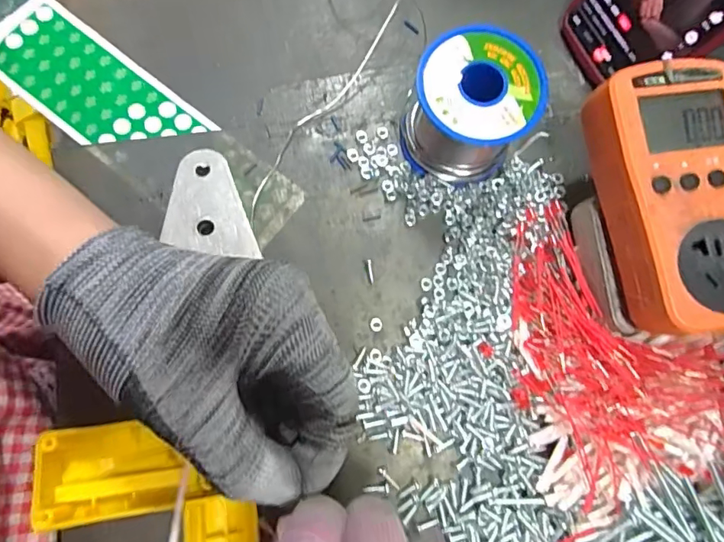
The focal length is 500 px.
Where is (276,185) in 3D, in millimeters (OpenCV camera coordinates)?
(-52, -52, 299)

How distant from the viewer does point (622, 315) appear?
0.260m

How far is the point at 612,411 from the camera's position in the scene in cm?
26.4

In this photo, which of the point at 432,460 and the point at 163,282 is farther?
the point at 432,460

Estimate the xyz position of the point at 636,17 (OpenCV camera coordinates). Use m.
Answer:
(0.162, -0.150, 0.294)

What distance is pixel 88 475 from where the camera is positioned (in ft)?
0.834

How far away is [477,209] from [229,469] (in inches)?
7.85

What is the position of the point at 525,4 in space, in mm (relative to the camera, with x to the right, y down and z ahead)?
(113, -185, 343)

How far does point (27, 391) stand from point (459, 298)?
0.246 metres

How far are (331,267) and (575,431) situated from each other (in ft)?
0.523

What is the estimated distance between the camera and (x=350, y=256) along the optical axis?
0.295 m

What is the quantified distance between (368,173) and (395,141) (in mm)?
27

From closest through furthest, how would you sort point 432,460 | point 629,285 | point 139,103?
point 629,285 < point 432,460 < point 139,103

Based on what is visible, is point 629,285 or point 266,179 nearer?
point 629,285

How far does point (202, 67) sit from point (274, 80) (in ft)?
0.156

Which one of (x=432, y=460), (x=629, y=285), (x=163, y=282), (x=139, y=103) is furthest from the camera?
(x=139, y=103)

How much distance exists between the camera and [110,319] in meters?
0.169

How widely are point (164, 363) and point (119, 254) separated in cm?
4.7

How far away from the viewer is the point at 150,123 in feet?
0.998

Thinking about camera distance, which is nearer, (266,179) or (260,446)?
(260,446)

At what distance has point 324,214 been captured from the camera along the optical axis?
298 millimetres

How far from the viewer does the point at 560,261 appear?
0.290 metres

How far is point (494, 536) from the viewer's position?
0.877ft
